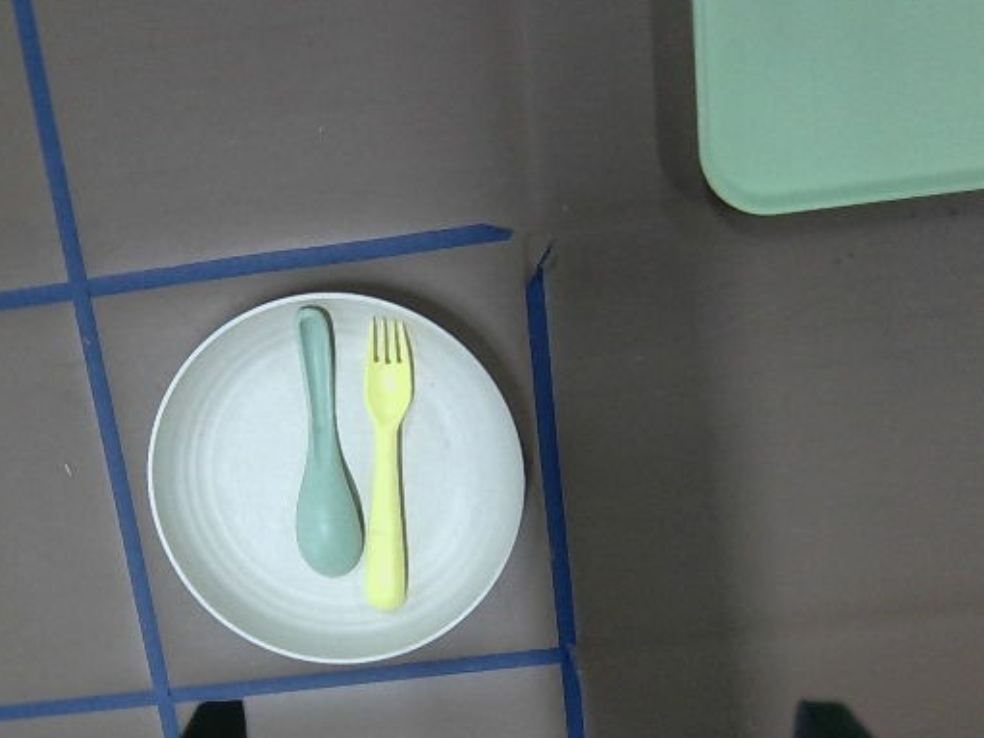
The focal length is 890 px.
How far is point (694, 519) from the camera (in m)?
0.504
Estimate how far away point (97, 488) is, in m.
0.522
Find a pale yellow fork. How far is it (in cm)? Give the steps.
Position in the image: (384, 486)
Endpoints: (388, 318), (388, 611)
Apparent size = 611 − 318 = 293 px
True size ≈ 16.7 cm
Distance from the camera = focal length × true size / apparent size = 890 × 16.7 / 293 = 50.7 cm
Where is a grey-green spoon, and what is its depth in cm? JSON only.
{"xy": [324, 486], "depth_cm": 50.1}
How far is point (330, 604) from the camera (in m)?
0.526
